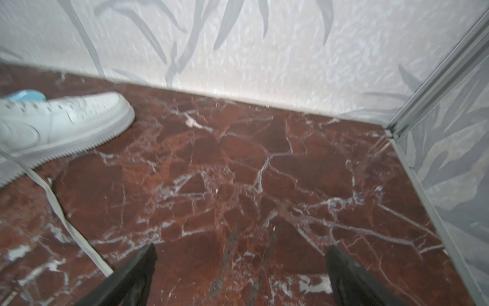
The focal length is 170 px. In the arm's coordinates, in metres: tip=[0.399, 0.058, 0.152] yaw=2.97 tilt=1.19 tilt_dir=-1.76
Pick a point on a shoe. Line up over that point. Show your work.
Shoe: pixel (48, 130)
Going straight down, the gripper lands at: (231, 286)
Error right in the picture: about -0.284 m
Error up in the picture: about 0.179 m
Picture right, in the arm's axes = (cos(yaw), sin(yaw)) = (cos(2.97), sin(2.97)) = (-0.985, 0.171)
Picture up, in the arm's axes = (-sin(yaw), cos(yaw)) = (-0.171, -0.985)
Move = error right * picture right + error up * picture up = -0.284 * (-0.985, 0.171) + 0.179 * (-0.171, -0.985) = (0.249, -0.225) m
New position = tip + move = (0.399, 0.058) + (0.249, -0.225) = (0.648, -0.167) m
Length of the move = sqrt(0.249^2 + (-0.225)^2) = 0.336 m
Lined up to begin with (within 0.02 m)? 0.336 >= 0.02, so no
